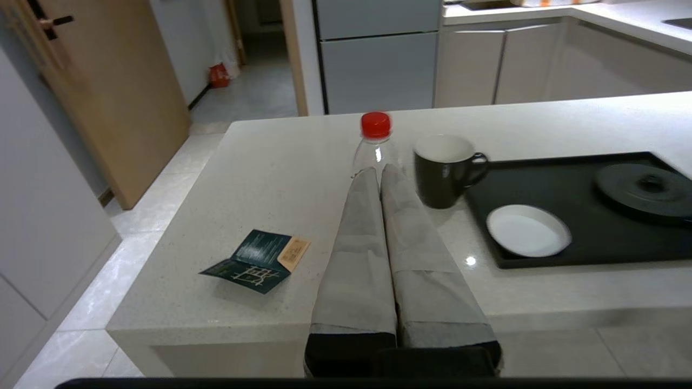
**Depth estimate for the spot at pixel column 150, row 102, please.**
95.1 inches

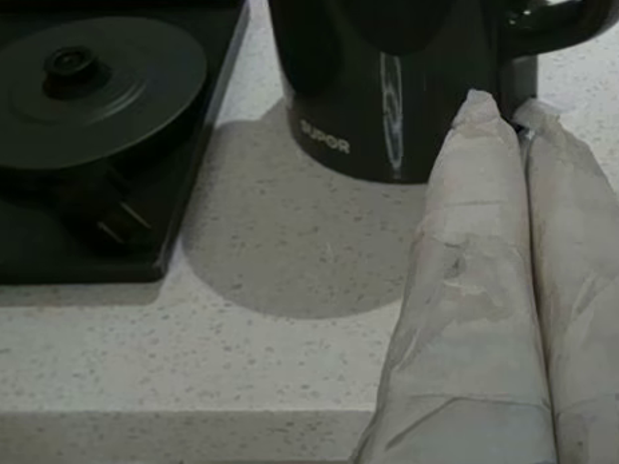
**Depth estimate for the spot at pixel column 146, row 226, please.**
16.4 inches

